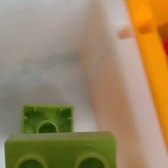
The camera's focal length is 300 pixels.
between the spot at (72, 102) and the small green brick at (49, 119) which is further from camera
the spot at (72, 102)
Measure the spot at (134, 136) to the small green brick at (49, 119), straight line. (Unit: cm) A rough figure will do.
6 cm
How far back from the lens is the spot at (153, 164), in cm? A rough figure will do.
13 cm
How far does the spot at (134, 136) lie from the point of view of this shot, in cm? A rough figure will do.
14 cm
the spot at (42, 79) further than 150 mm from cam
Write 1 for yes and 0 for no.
1
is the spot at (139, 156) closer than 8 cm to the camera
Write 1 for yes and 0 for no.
0
